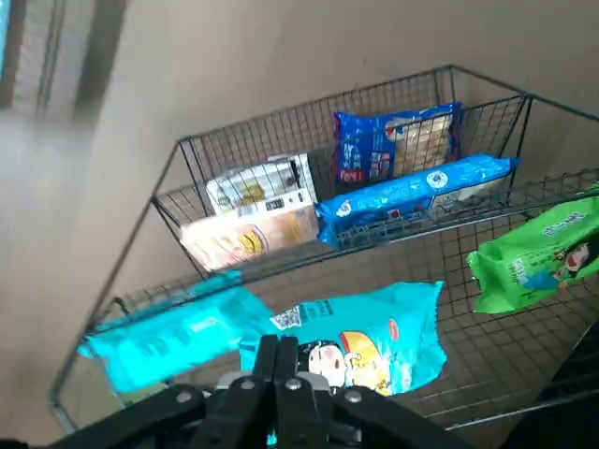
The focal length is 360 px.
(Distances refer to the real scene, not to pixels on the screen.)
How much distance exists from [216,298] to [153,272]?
0.45 metres

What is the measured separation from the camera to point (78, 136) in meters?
0.56

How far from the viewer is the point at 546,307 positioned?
0.68 metres

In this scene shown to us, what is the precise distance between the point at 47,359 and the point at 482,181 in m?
0.80

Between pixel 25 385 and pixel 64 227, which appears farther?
pixel 25 385

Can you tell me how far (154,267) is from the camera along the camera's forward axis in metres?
0.63

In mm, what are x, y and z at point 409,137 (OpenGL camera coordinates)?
(155, 127, -515)

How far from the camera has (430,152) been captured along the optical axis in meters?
0.53

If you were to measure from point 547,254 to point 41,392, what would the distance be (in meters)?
0.88

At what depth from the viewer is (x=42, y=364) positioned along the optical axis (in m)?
0.69

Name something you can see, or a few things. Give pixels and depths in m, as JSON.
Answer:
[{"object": "white pack", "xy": [257, 187], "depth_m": 0.534}]

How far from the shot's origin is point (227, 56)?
1.731 ft

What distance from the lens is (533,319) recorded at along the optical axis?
70.3cm

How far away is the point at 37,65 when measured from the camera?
523 mm

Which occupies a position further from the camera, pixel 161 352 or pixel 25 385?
pixel 25 385

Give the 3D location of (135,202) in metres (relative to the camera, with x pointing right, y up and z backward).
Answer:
(-0.272, 0.039, -0.593)

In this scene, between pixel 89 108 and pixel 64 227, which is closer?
pixel 89 108

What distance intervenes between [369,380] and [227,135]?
1.560 ft
